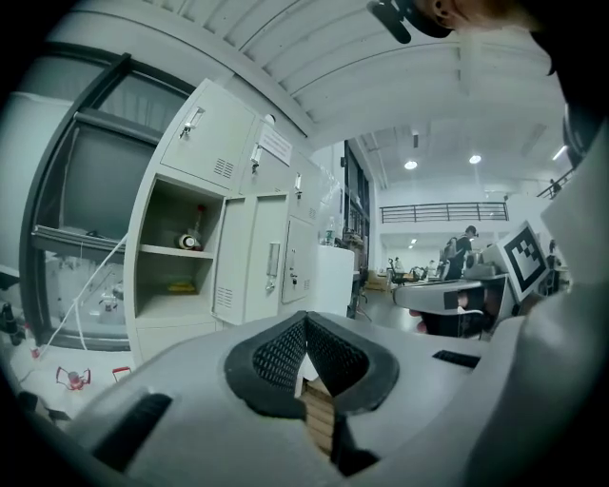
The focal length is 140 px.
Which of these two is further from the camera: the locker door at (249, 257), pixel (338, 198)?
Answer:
Pixel (338, 198)
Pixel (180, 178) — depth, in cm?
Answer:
Approx. 34.5 cm
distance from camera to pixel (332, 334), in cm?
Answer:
Approx. 7.5 cm
